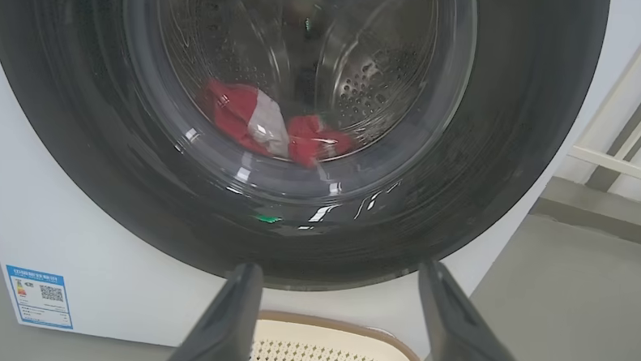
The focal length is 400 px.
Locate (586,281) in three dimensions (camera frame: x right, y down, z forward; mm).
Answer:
(817, 308, 1136)

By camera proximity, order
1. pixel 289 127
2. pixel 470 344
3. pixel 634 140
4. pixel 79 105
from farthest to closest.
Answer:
pixel 634 140
pixel 289 127
pixel 79 105
pixel 470 344

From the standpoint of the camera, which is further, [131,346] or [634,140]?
[634,140]

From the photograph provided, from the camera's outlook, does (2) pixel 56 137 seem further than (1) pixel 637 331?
No

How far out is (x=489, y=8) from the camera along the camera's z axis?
33.6 centimetres

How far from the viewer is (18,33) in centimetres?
33.4

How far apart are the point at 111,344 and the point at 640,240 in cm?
186.3

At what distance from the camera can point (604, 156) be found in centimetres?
155.7

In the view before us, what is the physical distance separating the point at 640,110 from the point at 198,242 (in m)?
1.760

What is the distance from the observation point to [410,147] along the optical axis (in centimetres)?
43.9

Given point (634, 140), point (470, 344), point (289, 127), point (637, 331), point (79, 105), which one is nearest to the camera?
point (470, 344)

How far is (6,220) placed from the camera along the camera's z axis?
461 mm

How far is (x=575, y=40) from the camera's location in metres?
0.324

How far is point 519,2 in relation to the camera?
0.325m

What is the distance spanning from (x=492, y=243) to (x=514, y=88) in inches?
8.39

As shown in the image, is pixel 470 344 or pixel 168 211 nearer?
pixel 470 344

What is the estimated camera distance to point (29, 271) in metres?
0.500

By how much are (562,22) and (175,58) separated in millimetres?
377

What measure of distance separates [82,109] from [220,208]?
0.492 ft

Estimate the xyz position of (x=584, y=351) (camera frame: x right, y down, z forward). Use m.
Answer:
(0.628, 0.402, 0.852)

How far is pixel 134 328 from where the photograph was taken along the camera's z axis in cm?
55.8

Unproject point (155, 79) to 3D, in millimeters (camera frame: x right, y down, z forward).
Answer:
(-161, -97, 412)

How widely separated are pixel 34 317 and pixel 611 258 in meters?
1.642
